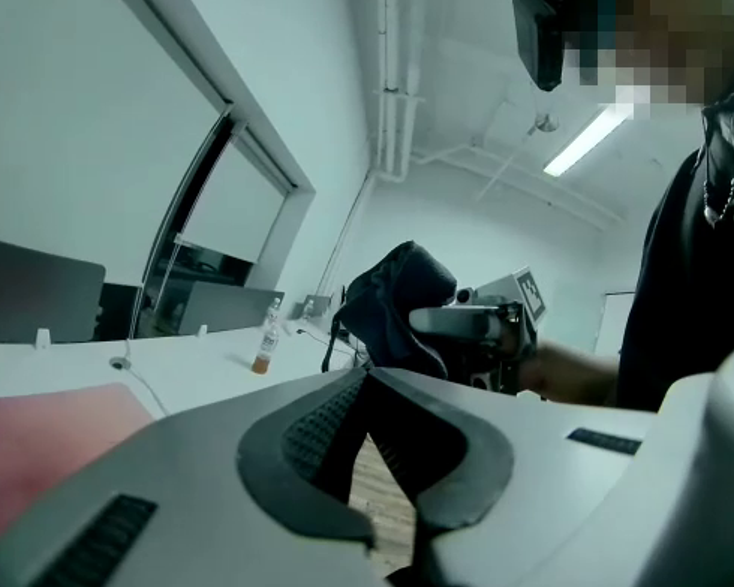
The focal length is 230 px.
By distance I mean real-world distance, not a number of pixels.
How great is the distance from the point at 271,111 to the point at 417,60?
3.142 ft

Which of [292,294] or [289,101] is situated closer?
[289,101]

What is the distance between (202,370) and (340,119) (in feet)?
4.675

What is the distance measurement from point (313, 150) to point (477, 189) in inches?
75.76

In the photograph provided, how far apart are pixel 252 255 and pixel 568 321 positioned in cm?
315.4

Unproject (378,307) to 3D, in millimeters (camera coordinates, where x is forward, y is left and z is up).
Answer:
(176, -9, -11)

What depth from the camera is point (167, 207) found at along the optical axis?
553mm

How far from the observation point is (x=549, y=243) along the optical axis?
2145mm

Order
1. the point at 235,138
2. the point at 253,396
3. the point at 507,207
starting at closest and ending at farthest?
the point at 253,396, the point at 235,138, the point at 507,207

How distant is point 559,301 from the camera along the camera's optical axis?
213.9 centimetres

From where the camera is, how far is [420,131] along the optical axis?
78.20 inches

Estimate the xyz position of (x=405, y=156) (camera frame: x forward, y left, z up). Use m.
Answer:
(1.782, -0.350, 1.221)

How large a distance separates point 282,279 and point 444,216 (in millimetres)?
1719

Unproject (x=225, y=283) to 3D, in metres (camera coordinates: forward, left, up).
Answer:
(1.073, 0.739, 0.034)

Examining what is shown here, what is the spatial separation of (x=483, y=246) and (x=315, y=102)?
2018mm

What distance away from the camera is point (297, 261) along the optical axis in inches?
54.66

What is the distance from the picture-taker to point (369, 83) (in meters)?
1.141

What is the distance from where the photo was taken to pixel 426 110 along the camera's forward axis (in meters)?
1.693

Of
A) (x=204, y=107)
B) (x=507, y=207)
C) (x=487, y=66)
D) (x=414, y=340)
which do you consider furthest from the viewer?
(x=507, y=207)

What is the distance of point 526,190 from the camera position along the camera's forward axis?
209.5cm

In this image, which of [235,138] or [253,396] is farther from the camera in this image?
[235,138]

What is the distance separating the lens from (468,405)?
0.241ft

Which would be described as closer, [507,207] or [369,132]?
[369,132]
